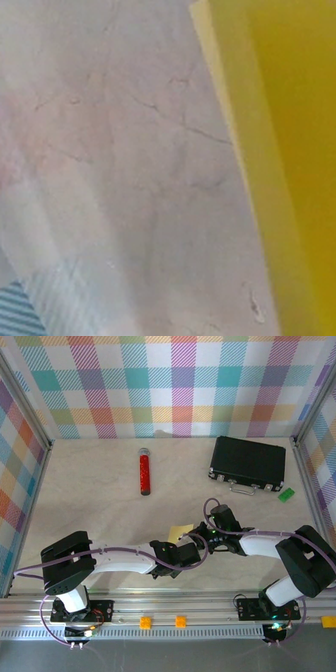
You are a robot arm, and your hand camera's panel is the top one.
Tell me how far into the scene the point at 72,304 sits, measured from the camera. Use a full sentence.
From the viewpoint of this photo, the point at 72,304 is 44.7 centimetres away.

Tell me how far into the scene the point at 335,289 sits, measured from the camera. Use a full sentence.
From the viewpoint of this photo, the point at 335,289 is 10.0 centimetres away.

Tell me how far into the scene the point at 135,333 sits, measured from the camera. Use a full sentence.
From the viewpoint of this photo, the point at 135,333 is 32.6 centimetres away.

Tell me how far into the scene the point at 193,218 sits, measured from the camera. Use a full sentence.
From the viewpoint of this photo, the point at 193,218 is 19.3 centimetres away.

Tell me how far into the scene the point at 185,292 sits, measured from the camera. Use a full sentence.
From the viewpoint of this photo, the point at 185,292 is 23.0 centimetres away.

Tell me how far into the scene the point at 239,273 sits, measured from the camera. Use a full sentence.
From the viewpoint of this photo, the point at 239,273 is 17.9 centimetres away.

